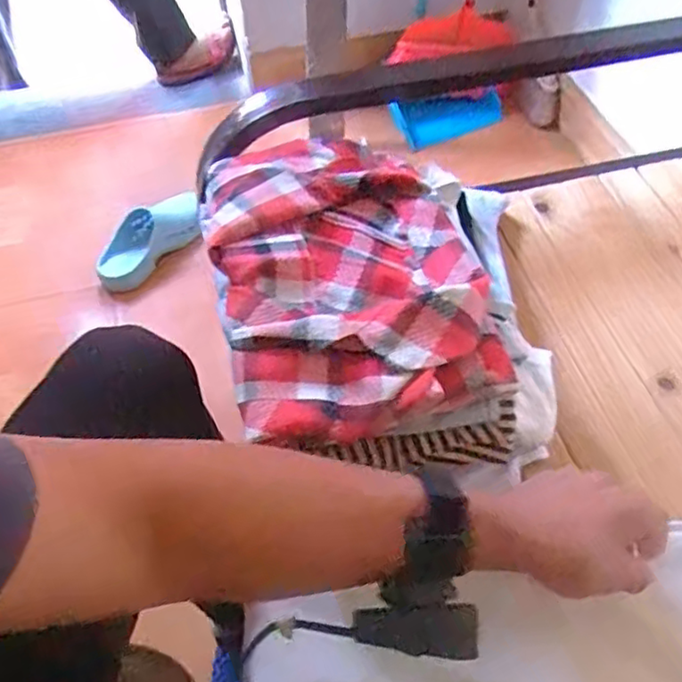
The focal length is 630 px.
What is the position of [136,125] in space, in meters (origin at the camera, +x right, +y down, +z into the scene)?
(-0.461, -0.487, 1.446)

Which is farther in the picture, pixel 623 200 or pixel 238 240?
pixel 623 200

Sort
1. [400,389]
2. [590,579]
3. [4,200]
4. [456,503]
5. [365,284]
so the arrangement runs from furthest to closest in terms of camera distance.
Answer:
1. [4,200]
2. [365,284]
3. [400,389]
4. [590,579]
5. [456,503]

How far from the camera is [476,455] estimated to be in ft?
1.535

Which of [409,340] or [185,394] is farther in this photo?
[185,394]

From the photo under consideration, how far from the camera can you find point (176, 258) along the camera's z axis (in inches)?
46.03

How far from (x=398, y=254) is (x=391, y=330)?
121mm

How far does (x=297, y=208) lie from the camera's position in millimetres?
549

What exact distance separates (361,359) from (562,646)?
0.252m

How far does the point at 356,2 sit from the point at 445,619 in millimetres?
1375

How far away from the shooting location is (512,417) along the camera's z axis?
1.543 feet

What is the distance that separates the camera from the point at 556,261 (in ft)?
2.202

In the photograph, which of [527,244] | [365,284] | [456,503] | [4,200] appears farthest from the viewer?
[4,200]

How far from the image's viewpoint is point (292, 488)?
30.8 cm

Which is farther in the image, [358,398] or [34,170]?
[34,170]

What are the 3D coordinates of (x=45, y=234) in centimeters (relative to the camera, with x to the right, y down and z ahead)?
(-58.5, -21.2, 126.6)

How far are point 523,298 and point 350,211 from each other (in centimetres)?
19.5

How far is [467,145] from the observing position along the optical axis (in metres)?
1.434

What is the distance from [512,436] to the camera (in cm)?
47.0

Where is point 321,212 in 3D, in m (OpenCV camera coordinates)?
(-0.017, -0.113, 0.560)

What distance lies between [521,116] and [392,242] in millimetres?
1027

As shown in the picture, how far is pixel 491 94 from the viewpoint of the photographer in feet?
4.309

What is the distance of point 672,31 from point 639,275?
253 mm
